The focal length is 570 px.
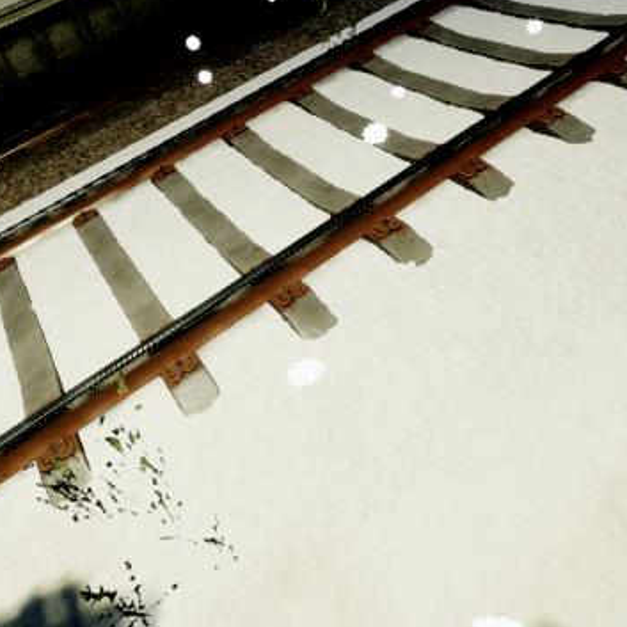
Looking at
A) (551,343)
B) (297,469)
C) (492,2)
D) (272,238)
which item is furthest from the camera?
(492,2)

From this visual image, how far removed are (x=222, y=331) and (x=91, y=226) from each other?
1900 mm

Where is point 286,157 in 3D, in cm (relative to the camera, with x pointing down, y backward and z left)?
(-132, -460, 23)

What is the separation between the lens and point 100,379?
314 cm

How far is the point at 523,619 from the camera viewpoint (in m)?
2.41

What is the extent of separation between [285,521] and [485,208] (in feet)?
7.22

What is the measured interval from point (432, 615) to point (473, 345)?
1.25 meters

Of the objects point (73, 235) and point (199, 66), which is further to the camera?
point (199, 66)

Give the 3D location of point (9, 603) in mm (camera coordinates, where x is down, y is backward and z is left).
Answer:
(1282, -2757, 1390)

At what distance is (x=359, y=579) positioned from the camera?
261 centimetres

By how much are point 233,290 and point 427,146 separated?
1.90m

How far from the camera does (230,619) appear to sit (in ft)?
8.60

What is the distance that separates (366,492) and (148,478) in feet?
3.56

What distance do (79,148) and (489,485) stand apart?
528cm

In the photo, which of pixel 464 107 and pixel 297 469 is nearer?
pixel 297 469

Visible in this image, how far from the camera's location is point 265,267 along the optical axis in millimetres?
3407

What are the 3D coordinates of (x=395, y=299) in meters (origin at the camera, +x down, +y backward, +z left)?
(-0.11, -3.37, -0.46)

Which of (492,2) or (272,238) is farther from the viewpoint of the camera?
(492,2)

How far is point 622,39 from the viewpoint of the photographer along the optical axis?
4236 millimetres

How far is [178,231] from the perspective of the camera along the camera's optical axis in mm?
4333

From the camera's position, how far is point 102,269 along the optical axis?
4.19m

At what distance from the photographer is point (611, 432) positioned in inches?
109

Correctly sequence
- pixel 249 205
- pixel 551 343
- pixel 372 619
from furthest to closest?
pixel 249 205 → pixel 551 343 → pixel 372 619
